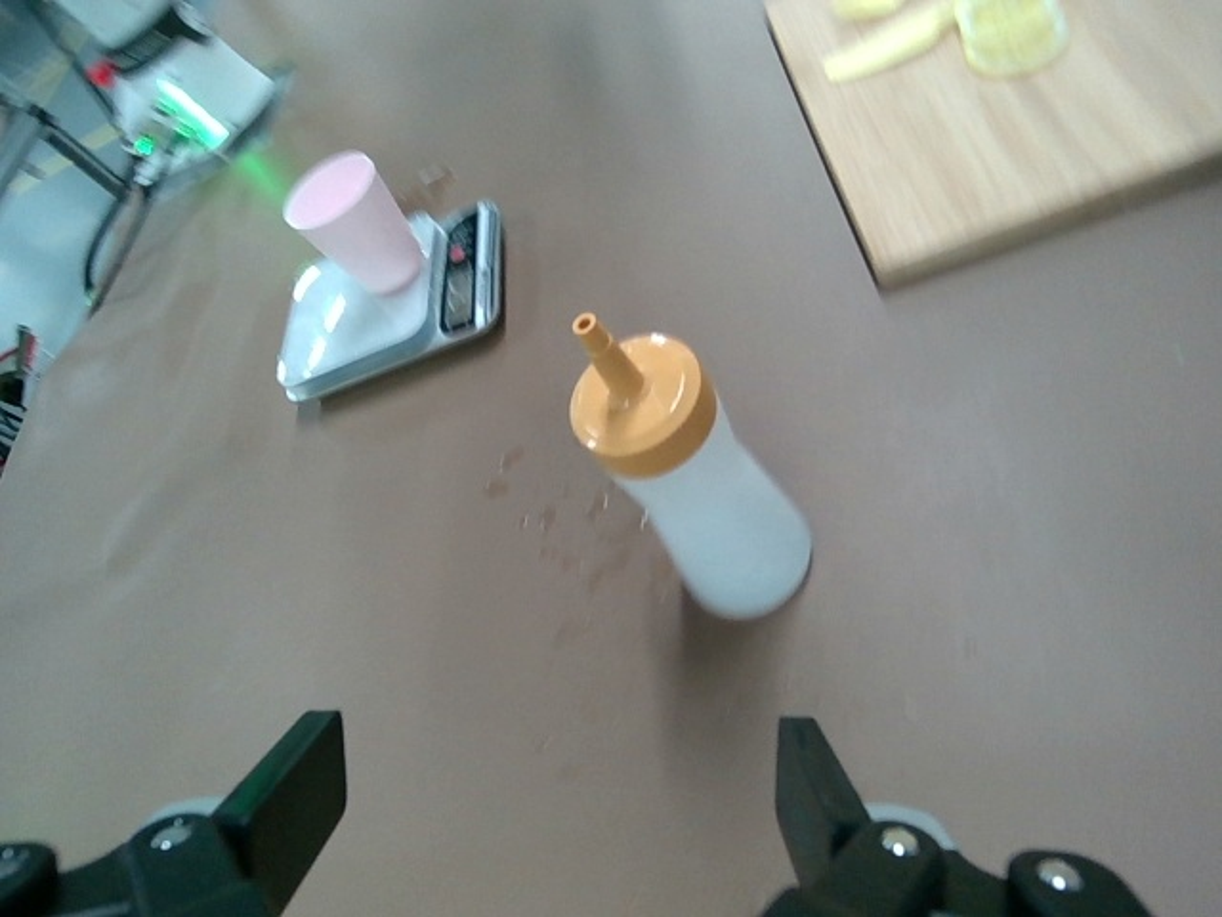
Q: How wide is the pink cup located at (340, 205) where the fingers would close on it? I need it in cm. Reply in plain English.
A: Roughly 6.4 cm.
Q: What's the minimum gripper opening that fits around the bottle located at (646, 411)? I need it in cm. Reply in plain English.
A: Somewhere near 4.6 cm.
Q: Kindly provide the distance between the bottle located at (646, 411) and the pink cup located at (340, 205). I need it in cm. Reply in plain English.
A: 37.1 cm or so.
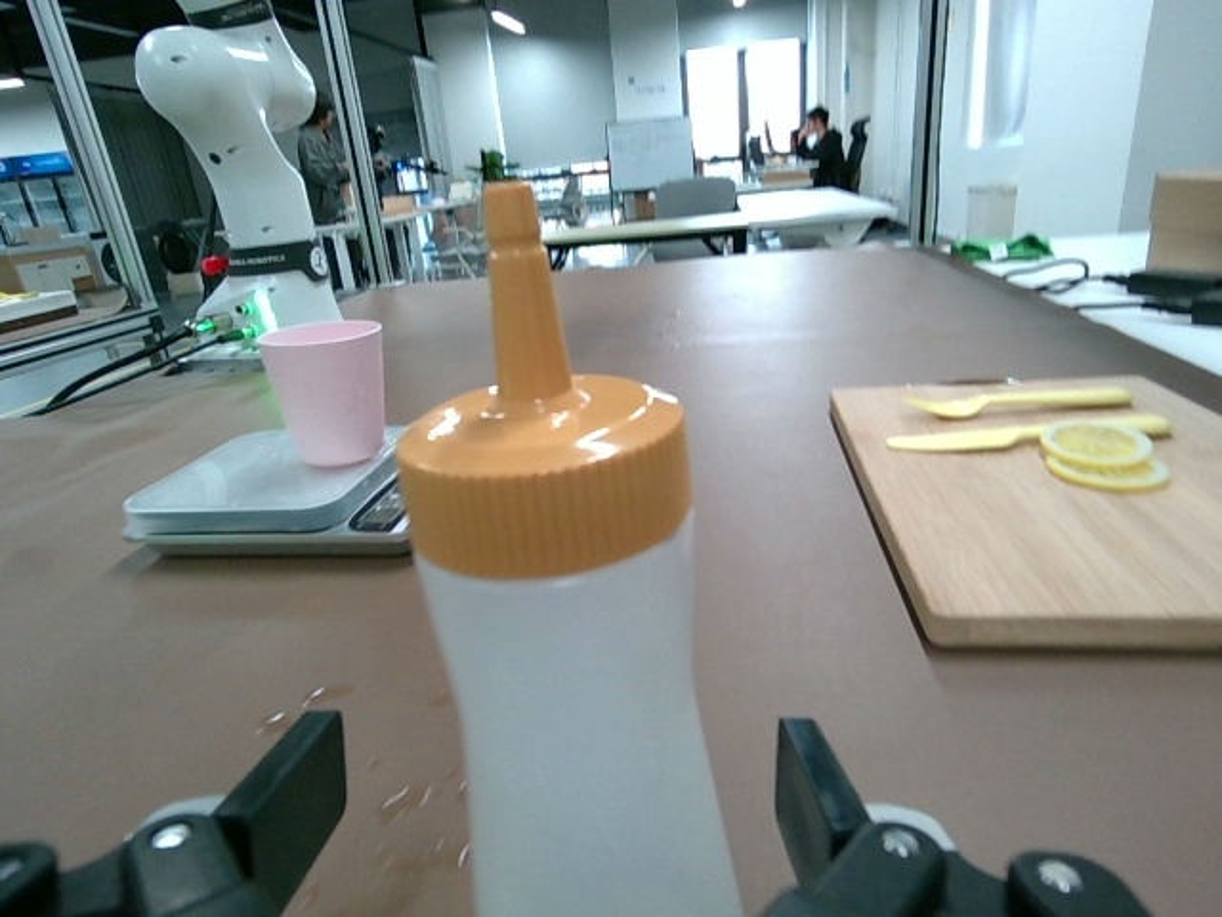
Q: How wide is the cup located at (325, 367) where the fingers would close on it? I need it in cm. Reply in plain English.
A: Roughly 6.3 cm.
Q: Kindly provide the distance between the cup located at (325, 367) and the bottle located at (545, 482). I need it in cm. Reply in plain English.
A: 37.8 cm or so.
